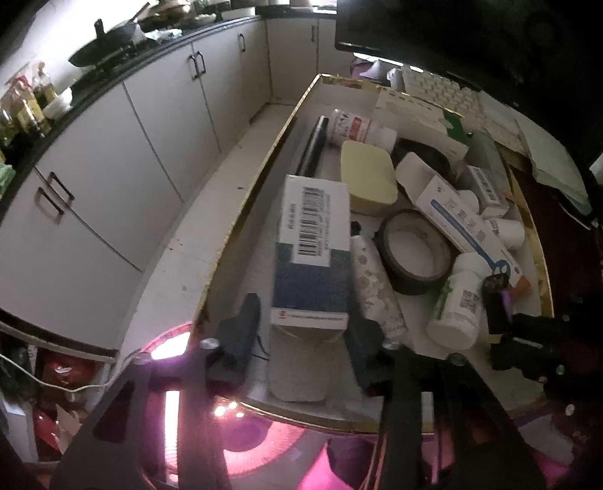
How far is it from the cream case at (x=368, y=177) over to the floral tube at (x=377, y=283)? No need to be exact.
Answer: Somewhere around 8 centimetres.
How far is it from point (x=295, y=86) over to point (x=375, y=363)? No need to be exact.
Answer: Somewhere around 173 centimetres.
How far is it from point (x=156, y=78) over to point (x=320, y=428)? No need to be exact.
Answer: Somewhere around 97 centimetres.
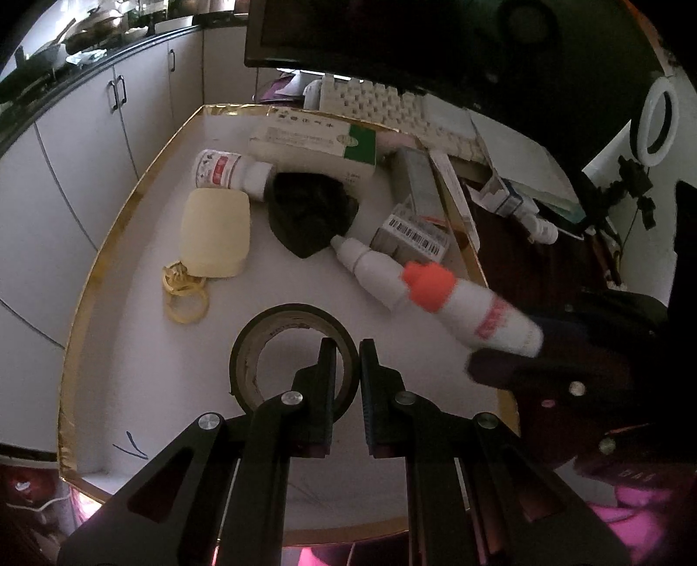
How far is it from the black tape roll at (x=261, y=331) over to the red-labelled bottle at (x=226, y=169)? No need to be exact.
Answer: Somewhere around 12 centimetres.
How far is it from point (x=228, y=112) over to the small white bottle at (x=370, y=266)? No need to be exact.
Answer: Somewhere around 21 centimetres.
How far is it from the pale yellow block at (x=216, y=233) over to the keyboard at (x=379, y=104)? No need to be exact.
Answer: Somewhere around 27 centimetres.
